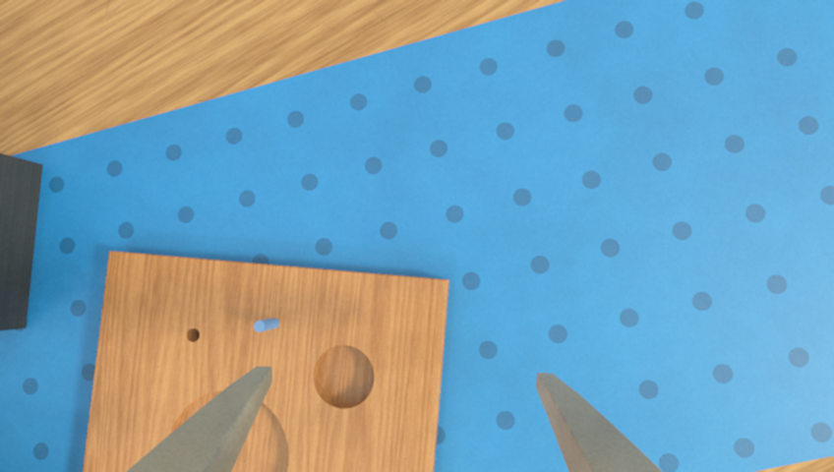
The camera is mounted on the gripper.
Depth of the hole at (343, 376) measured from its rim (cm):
0.9 cm
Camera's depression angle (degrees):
82 deg
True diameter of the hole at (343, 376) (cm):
2.6 cm
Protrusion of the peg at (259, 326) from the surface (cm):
1.7 cm
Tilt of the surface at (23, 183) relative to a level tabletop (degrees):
90 deg
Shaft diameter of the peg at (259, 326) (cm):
0.4 cm
